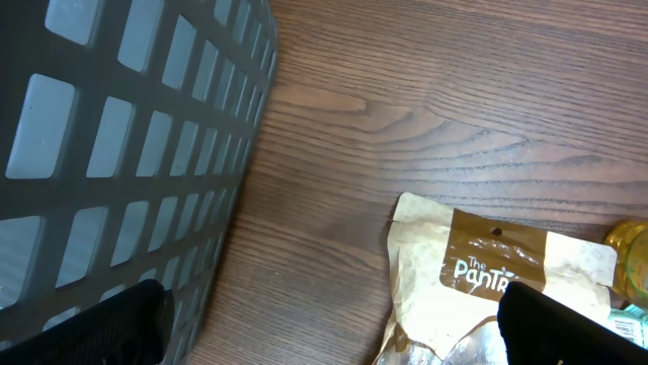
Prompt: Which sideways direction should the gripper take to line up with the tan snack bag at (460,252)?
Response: Right

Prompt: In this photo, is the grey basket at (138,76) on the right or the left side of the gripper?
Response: Left

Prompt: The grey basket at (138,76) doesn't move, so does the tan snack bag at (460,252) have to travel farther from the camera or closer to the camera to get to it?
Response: Closer

